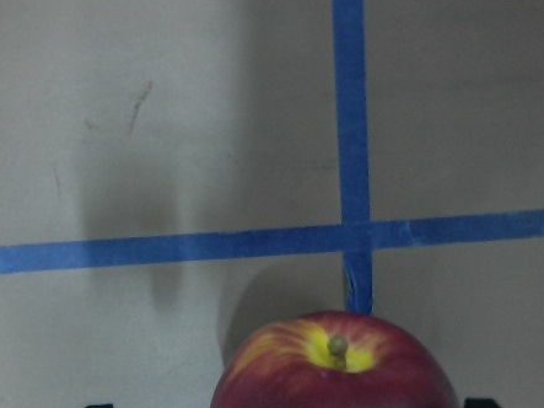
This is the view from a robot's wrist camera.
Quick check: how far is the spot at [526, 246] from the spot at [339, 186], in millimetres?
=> 71 mm.
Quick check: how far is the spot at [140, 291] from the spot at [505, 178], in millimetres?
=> 133 mm.
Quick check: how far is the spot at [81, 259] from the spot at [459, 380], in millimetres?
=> 147 mm.
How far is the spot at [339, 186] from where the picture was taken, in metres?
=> 0.197 m.
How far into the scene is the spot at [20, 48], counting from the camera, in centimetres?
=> 17.9 cm.
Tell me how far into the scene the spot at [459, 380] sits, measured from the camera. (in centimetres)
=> 21.8 cm.
